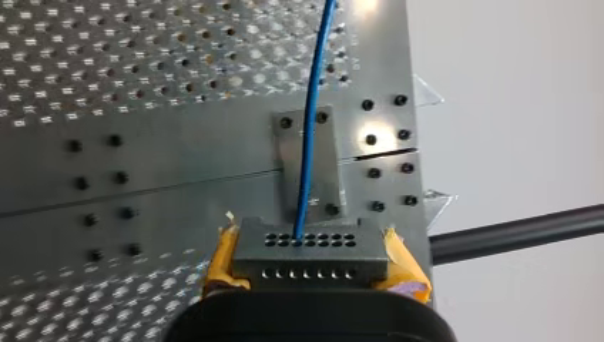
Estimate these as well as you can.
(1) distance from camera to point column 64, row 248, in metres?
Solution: 0.353 m.
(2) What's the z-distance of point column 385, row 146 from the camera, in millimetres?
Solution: 379 mm.
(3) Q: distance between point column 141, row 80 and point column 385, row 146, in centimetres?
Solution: 21.2 cm.
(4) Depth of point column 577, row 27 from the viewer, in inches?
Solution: 15.8 in.
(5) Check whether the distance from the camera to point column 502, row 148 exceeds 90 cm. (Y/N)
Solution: N.
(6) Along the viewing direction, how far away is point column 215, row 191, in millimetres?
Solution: 364 mm.
